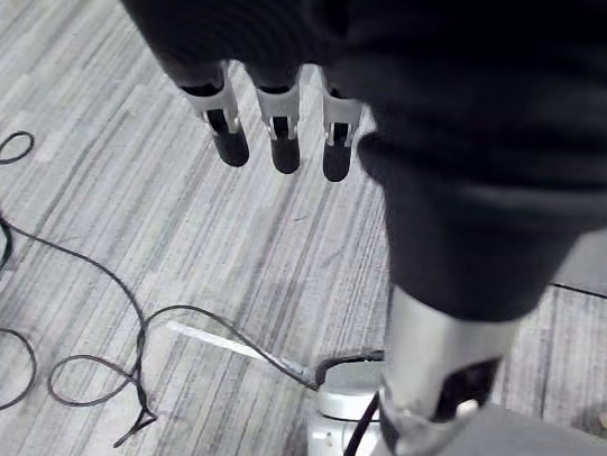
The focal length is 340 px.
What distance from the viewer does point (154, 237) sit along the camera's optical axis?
694 millimetres

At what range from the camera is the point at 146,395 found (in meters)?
0.566

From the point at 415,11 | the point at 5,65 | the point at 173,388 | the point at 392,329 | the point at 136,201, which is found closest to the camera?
the point at 415,11

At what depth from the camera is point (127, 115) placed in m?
0.837

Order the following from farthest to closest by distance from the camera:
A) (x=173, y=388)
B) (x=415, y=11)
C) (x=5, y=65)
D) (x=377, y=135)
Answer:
(x=5, y=65)
(x=173, y=388)
(x=377, y=135)
(x=415, y=11)

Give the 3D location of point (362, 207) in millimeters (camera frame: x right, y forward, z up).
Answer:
(120, 672, 41)

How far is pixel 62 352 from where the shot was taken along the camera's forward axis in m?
0.612

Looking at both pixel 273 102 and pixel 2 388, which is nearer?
pixel 273 102

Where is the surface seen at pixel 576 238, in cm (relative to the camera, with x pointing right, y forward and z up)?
(7.4, 8.6, -0.3)

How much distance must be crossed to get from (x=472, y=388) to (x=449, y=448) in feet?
0.218

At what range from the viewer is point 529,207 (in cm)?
8.2

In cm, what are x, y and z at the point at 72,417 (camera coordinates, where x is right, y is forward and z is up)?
(-37.3, 56.3, -30.7)

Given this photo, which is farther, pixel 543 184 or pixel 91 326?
pixel 91 326

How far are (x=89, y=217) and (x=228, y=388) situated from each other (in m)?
0.459

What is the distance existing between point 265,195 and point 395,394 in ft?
1.932

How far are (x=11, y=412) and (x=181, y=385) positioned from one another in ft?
0.922

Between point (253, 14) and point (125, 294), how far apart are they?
26.40 inches

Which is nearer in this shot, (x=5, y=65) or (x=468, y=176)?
(x=468, y=176)

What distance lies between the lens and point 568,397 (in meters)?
0.485

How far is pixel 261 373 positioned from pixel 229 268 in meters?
0.200

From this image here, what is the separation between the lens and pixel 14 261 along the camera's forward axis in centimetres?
70.4

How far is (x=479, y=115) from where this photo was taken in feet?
0.249

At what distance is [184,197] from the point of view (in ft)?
2.388
